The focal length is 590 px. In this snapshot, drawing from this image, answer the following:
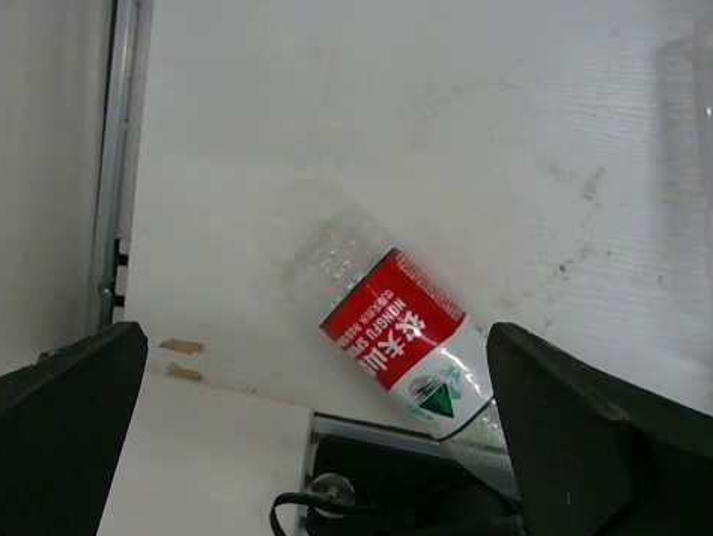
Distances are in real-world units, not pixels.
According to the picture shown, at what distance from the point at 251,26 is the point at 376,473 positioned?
291 mm

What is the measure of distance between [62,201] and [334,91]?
0.21 meters

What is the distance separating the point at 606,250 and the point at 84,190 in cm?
36.6

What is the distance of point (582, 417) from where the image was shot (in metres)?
0.10

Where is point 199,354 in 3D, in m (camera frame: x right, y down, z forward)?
(-0.105, 0.058, 0.389)

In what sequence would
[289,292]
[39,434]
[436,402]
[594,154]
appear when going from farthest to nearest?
[289,292]
[594,154]
[436,402]
[39,434]

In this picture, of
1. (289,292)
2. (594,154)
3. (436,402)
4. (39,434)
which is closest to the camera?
(39,434)

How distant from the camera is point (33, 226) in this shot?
1.281 ft

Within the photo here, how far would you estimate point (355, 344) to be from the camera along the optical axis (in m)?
0.31

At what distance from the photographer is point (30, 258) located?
1.281 feet

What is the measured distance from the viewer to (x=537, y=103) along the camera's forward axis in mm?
339

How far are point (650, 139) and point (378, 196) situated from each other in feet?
0.52

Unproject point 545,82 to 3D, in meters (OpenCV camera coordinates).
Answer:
(0.108, -0.106, 0.337)

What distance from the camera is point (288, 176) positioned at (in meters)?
0.37

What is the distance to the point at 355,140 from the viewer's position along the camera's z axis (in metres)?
0.36

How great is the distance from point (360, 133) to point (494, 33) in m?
0.10

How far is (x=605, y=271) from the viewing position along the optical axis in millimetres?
341

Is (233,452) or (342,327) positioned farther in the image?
(233,452)

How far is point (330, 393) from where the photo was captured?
37.6 cm

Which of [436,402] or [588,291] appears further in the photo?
[588,291]

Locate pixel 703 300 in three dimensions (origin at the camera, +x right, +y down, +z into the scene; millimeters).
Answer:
(196, 18, 333)

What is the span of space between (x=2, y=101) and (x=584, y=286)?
364mm

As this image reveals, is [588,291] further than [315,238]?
No
